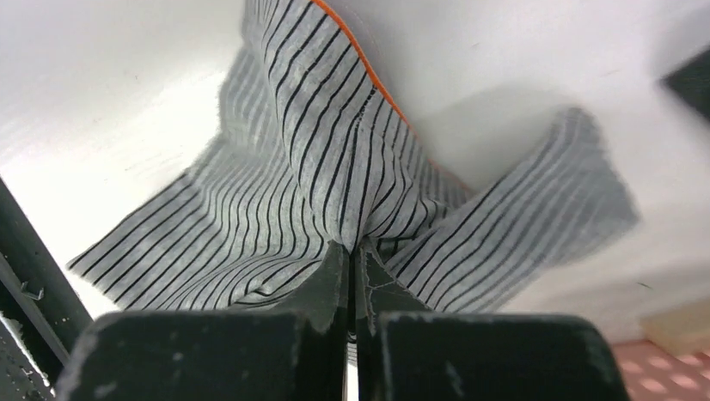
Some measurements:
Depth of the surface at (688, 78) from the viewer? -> About 169 millimeters
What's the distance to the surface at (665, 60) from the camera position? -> About 187 millimeters
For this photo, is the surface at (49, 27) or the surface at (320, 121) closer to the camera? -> The surface at (320, 121)
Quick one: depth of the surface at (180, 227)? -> About 205 millimeters
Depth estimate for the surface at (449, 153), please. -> About 200 millimeters
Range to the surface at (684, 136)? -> About 194 millimeters
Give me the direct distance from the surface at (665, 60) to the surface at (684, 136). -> About 41 millimeters
